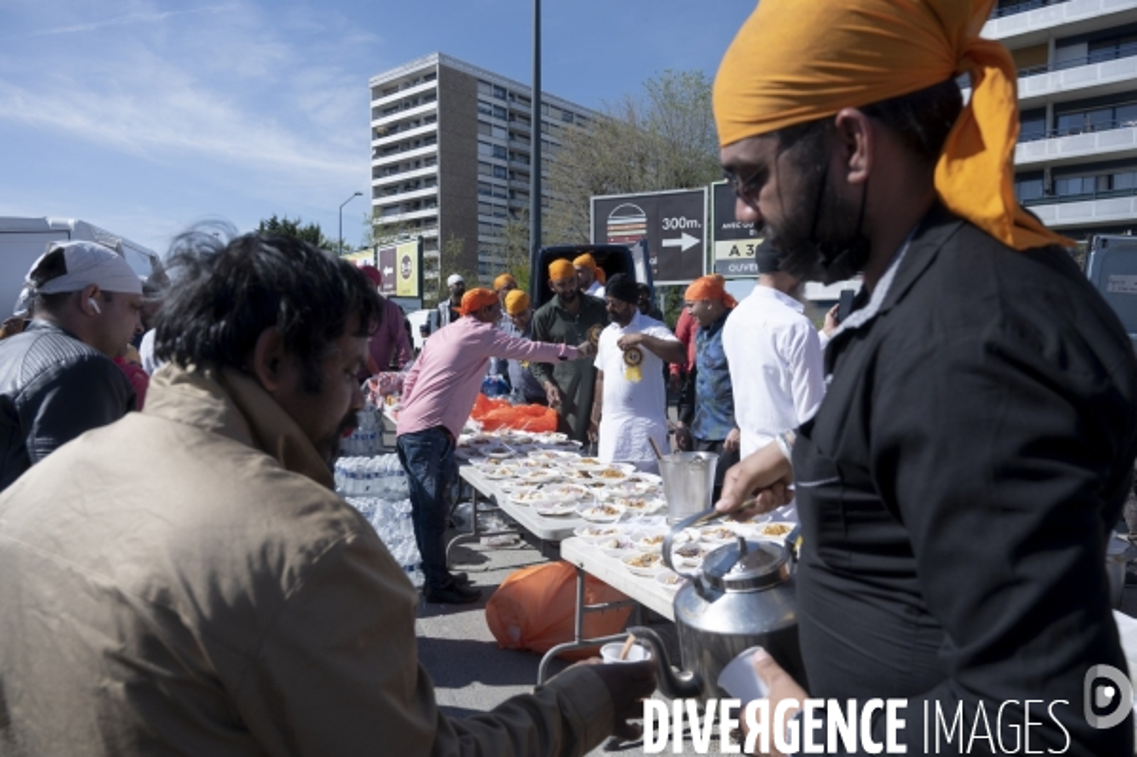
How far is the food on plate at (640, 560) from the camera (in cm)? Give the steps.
Opposite edges: (623, 560), (660, 558)
True size ≈ 13.3 cm
Size in pixels = √((660 - 623)² + (560 - 558)²) = 37 px
Focal length ≈ 800 px
Depth = focal length · true size / size in pixels = 800 · 13.3 / 37 = 287.6 cm
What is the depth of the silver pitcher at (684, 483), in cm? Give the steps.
Opposite edges: (680, 451), (680, 520)
True size ≈ 26.4 cm
Size in pixels = 520 - 451 = 69 px
Depth = focal length · true size / size in pixels = 800 · 26.4 / 69 = 306.1 cm
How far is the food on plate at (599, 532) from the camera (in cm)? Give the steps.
Opposite edges: (576, 534), (618, 526)
True size ≈ 17.8 cm
Size in pixels = √((618 - 576)² + (534 - 526)²) = 43 px
Depth = focal length · true size / size in pixels = 800 · 17.8 / 43 = 331.2 cm
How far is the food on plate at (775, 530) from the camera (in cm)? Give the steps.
Opposite edges: (760, 530), (792, 530)
True size ≈ 12.0 cm
Size in pixels = 792 - 760 = 32 px
Depth = focal length · true size / size in pixels = 800 · 12.0 / 32 = 300.0 cm
